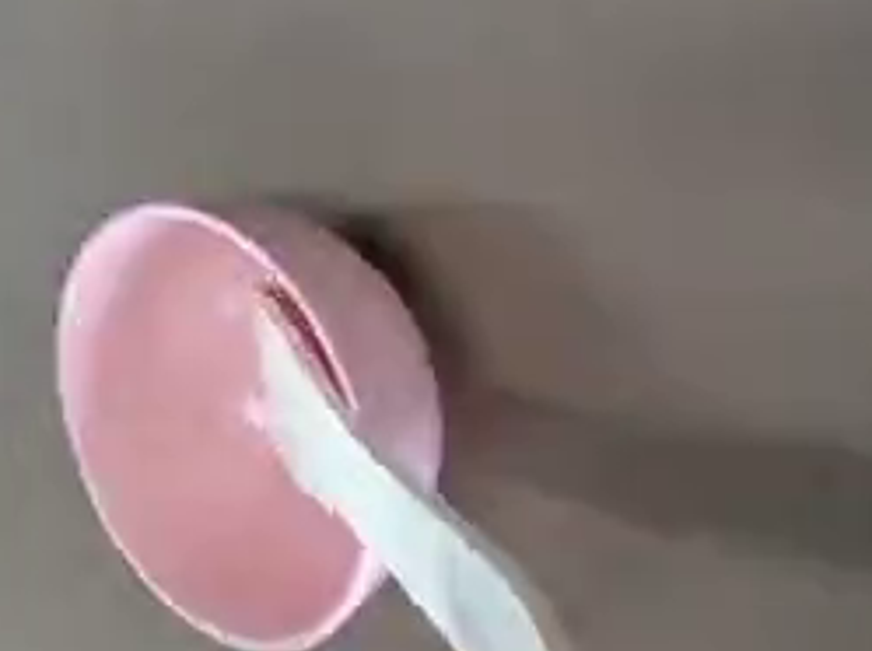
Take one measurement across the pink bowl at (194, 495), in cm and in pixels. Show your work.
True span ≈ 11.7 cm
Edges: (248, 208), (248, 649)
Apparent span = 649 - 208 = 441 px
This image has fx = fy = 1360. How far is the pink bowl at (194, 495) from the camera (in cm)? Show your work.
Depth = focal length · true span / apparent span = 1360 · 11.7 / 441 = 36.1 cm
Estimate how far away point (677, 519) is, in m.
0.326
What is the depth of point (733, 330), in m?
0.304
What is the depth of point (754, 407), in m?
0.305
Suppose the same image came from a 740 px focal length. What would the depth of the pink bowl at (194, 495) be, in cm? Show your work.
Depth = focal length · true span / apparent span = 740 · 11.7 / 441 = 19.6 cm
